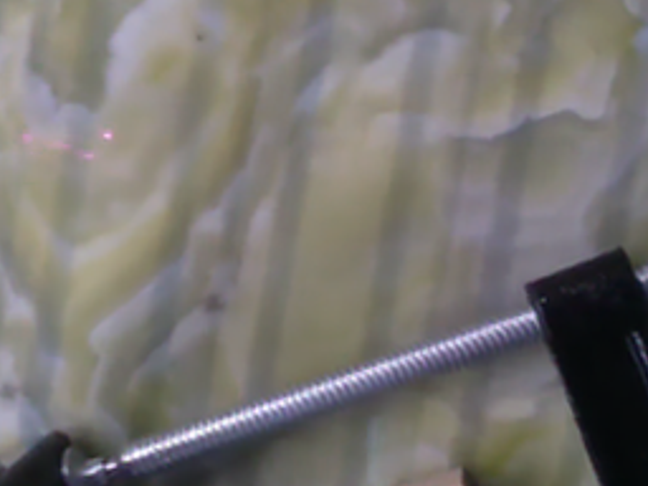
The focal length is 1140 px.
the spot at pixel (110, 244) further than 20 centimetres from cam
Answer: Yep
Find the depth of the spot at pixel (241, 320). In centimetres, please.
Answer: Maybe 40.6 centimetres.
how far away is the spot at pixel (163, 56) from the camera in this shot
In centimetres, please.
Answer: Around 40.6 centimetres.
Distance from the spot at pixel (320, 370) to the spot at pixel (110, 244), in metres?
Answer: Close to 0.085 metres.
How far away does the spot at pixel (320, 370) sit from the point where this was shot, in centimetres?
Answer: 40.4 centimetres.
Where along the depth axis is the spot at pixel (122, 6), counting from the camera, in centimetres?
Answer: Roughly 40.7 centimetres from the viewpoint.
